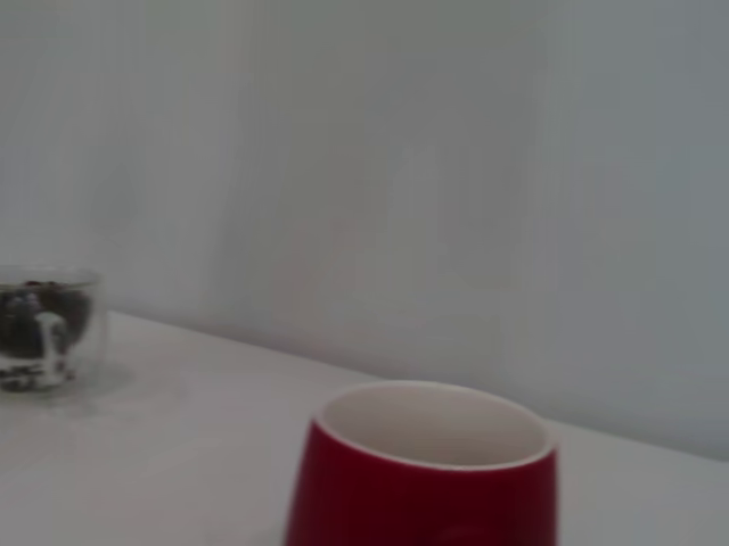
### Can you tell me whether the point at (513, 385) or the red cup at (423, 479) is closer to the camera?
The red cup at (423, 479).

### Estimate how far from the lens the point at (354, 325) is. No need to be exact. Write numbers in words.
Fifty-nine centimetres.

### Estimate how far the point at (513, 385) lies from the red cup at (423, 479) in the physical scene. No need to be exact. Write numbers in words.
Thirty-one centimetres.

